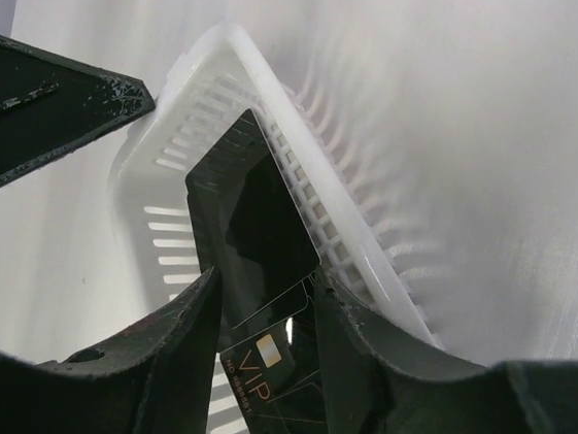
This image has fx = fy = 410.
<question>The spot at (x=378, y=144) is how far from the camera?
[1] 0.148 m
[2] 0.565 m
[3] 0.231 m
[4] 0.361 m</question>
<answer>[1] 0.148 m</answer>
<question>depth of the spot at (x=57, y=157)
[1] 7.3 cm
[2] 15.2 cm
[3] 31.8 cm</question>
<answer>[2] 15.2 cm</answer>
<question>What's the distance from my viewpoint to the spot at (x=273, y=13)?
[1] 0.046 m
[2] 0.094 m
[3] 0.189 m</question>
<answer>[3] 0.189 m</answer>
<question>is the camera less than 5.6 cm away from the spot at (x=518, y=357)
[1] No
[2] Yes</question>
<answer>[1] No</answer>
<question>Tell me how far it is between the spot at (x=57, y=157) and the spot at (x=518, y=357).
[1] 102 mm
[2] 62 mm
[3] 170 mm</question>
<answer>[3] 170 mm</answer>
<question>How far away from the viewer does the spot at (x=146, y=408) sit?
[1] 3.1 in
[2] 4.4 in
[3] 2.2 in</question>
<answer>[3] 2.2 in</answer>
